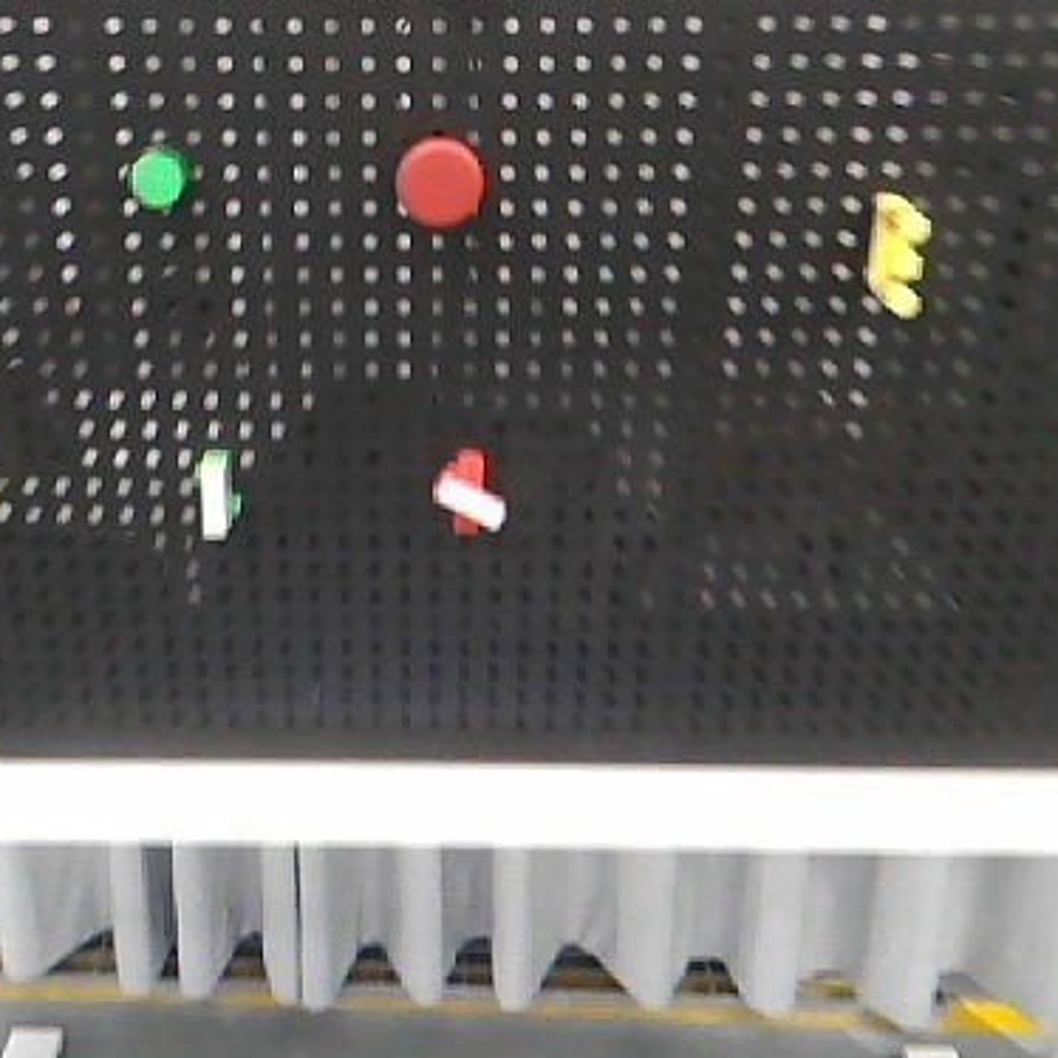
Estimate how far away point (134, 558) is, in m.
0.740
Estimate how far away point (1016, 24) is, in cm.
61.9
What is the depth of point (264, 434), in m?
0.705
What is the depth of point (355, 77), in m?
0.629
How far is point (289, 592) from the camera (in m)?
0.749
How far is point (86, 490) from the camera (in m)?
0.722
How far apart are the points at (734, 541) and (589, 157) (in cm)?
21.5
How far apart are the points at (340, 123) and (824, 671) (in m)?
0.391
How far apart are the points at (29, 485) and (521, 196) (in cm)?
29.1
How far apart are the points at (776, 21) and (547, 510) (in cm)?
25.6
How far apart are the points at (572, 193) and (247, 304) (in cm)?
16.4
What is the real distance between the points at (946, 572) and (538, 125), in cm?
32.4
